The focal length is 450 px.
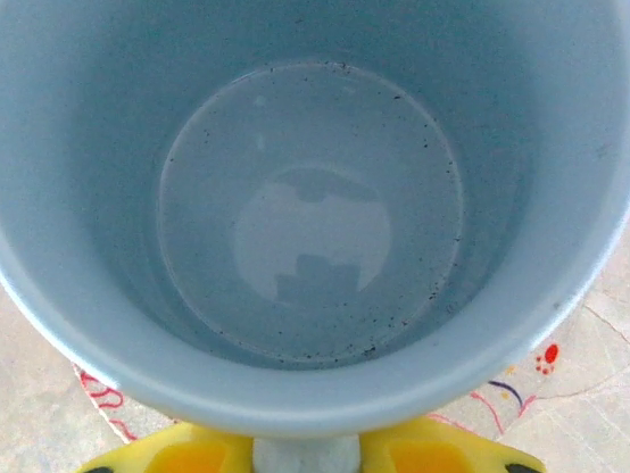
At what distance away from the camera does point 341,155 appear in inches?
5.05

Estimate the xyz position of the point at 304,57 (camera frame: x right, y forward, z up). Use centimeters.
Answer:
(-0.3, 12.6, 5.0)

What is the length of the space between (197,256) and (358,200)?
0.048 meters

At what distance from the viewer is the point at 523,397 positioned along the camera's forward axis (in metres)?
0.135

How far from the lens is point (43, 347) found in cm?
13.4

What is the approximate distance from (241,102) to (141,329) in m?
0.083

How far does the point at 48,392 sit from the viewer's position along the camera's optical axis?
131 mm

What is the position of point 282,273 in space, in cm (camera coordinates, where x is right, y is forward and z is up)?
(-0.9, 12.5, -1.0)

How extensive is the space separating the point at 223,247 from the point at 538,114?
0.271ft

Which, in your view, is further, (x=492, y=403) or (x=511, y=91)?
(x=492, y=403)

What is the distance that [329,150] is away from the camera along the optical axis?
0.128 m

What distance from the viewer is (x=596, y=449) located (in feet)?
0.437

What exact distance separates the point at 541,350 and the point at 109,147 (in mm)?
134

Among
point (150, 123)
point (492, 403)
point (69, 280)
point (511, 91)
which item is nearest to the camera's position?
point (69, 280)

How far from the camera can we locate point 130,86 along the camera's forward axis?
97 mm

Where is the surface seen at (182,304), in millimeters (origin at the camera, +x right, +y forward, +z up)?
(-35, 115, -18)

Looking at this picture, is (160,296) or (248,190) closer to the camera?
(160,296)

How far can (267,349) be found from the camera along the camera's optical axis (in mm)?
120

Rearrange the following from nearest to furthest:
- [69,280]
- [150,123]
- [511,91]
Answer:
[69,280], [511,91], [150,123]

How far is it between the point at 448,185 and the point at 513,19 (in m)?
0.050

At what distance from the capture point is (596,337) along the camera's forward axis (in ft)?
0.464

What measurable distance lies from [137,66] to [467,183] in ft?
0.276

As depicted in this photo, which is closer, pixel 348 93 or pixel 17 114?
pixel 17 114
